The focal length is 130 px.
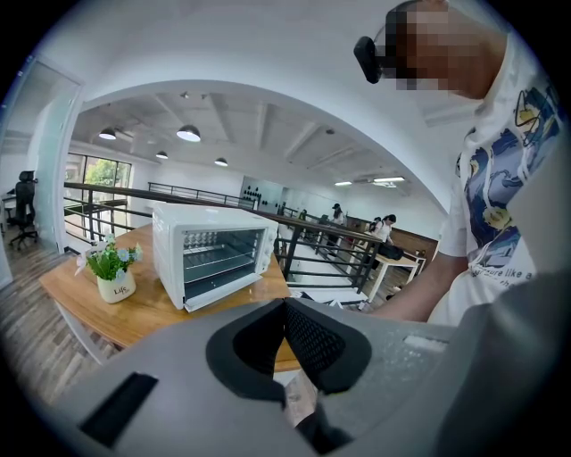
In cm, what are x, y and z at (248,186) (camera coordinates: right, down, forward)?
(-172.7, -203.4, 610.6)

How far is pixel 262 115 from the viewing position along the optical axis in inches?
131.87

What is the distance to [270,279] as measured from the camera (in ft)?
2.153

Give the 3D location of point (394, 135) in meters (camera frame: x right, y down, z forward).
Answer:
(1.569, -1.340, 1.366)

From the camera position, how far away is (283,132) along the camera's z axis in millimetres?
4111

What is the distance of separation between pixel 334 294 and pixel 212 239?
1.817 metres

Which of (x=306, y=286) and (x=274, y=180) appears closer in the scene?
(x=306, y=286)

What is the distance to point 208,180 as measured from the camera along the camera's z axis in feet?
18.359

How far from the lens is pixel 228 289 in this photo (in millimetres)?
445

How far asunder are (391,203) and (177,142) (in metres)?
9.154

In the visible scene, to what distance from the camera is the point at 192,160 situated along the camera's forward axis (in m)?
4.765

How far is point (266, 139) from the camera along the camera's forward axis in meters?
4.801

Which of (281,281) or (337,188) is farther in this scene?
(337,188)

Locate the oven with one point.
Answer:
[210, 260]

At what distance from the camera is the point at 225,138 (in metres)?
4.680

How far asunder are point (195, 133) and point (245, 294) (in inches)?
131.16

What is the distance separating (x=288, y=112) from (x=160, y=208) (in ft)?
13.922

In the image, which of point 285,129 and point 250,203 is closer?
point 285,129
